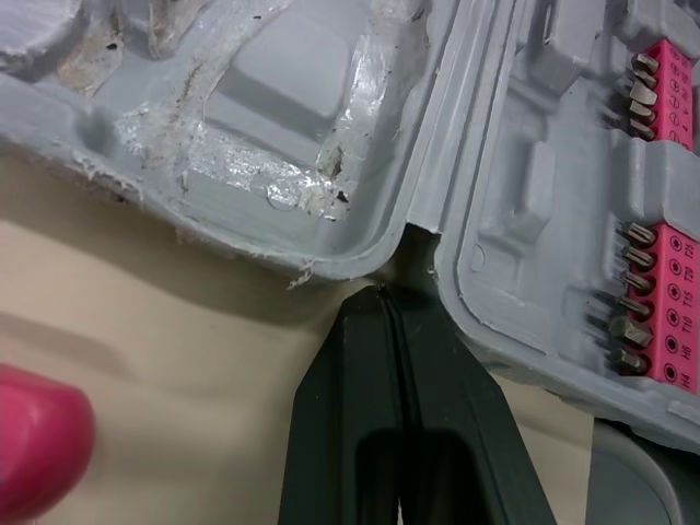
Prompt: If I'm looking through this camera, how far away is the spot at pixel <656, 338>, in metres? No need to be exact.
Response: 0.12 m

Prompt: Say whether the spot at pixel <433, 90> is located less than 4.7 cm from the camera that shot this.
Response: No

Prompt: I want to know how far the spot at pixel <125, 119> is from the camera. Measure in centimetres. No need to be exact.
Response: 9 cm

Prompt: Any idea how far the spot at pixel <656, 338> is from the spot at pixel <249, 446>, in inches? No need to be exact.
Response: 4 in

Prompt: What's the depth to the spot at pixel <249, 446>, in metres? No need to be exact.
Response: 0.09 m

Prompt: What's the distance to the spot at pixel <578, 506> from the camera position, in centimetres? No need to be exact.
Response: 11 cm

